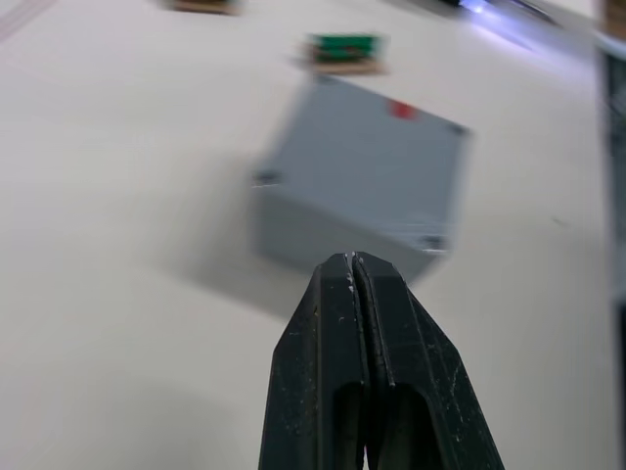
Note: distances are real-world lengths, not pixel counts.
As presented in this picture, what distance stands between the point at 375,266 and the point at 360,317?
15 mm

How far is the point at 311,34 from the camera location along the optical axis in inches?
11.08

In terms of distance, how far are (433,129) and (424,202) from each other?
0.138 feet

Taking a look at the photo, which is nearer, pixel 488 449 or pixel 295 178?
pixel 488 449

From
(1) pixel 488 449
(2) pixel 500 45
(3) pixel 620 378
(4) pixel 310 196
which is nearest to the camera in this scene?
(1) pixel 488 449

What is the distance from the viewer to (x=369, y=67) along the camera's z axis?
0.259m

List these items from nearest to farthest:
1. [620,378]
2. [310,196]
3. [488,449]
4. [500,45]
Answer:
1. [488,449]
2. [310,196]
3. [620,378]
4. [500,45]

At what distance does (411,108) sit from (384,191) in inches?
2.08

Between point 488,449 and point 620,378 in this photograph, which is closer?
point 488,449

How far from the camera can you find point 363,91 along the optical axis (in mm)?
174

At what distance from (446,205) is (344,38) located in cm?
15.1

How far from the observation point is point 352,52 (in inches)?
9.86

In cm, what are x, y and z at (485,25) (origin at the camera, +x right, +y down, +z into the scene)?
(14.7, -17.7, 32.3)

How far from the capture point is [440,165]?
6.31 inches

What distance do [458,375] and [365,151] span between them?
110 mm

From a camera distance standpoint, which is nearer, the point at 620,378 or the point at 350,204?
the point at 350,204

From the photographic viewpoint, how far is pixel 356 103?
0.169 metres

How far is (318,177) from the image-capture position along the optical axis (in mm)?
143

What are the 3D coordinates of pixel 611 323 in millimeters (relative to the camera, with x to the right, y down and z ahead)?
(160, 48, 203)

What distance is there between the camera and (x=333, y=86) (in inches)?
6.72

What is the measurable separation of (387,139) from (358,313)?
110 millimetres

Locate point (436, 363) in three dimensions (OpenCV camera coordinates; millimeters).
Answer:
(20, 21, 61)

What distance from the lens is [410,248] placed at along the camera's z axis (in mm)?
139
